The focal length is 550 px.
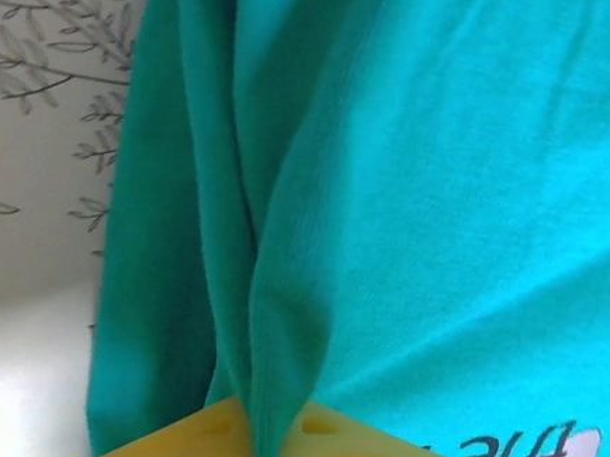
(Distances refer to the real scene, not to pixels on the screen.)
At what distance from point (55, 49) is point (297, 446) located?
0.298 ft

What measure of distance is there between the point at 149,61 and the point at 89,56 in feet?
0.043

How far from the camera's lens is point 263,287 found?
0.267ft

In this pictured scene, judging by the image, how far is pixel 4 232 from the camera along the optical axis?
10.7cm

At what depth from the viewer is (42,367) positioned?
11.4 centimetres

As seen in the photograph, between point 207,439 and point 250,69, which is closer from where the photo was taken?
point 207,439

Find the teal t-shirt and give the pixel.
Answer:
(433, 139)

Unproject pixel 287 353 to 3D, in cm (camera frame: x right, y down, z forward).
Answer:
(-0.3, 1.8, 8.0)

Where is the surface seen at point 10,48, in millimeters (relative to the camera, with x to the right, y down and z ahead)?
(-59, -36, 104)

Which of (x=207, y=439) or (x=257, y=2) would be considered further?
(x=257, y=2)

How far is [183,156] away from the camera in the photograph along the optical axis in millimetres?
123

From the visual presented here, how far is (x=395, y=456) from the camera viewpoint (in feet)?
0.236

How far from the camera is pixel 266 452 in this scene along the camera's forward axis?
0.237 feet

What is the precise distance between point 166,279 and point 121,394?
0.028 m

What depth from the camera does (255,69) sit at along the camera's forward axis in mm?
100

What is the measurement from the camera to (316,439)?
76mm

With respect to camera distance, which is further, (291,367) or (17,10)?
(17,10)

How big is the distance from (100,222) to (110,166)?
13mm
